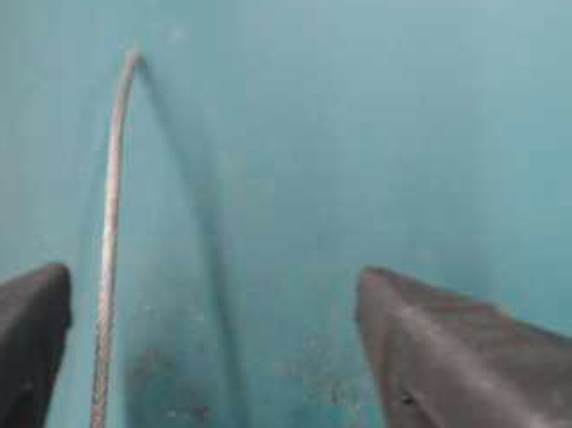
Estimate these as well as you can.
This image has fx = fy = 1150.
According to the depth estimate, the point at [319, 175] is 7.8 in from the camera.
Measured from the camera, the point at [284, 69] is 8.0 in away.
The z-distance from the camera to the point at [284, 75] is 8.0 in.
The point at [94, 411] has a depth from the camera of 7.1 in.
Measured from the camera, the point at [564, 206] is 7.9 in away.
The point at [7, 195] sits 7.5 in from the camera.
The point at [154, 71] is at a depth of 7.9 in.
